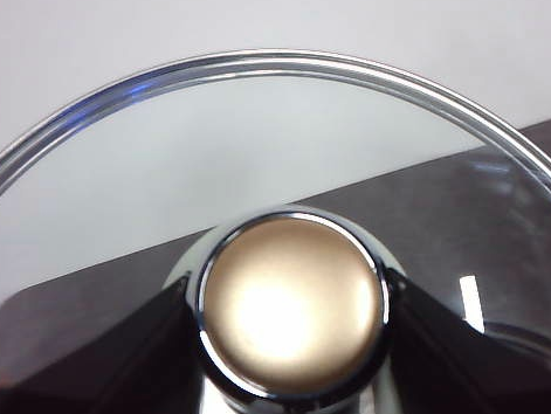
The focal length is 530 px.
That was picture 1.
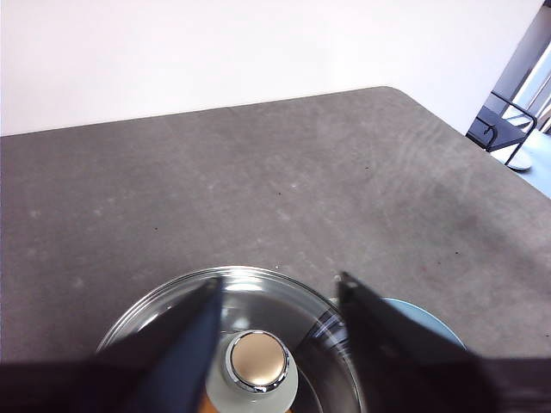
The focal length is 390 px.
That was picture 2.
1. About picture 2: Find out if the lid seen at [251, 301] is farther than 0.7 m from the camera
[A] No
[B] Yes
A
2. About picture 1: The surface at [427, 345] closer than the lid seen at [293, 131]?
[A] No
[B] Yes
B
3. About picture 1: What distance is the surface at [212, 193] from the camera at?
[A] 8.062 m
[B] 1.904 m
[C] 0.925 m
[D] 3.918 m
C
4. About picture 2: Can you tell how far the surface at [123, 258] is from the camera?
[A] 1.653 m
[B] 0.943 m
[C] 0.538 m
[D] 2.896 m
C
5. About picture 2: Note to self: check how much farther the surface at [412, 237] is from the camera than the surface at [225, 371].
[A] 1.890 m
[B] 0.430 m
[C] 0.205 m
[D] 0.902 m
B
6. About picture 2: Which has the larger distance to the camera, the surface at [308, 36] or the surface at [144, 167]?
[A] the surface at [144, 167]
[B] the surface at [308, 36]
B
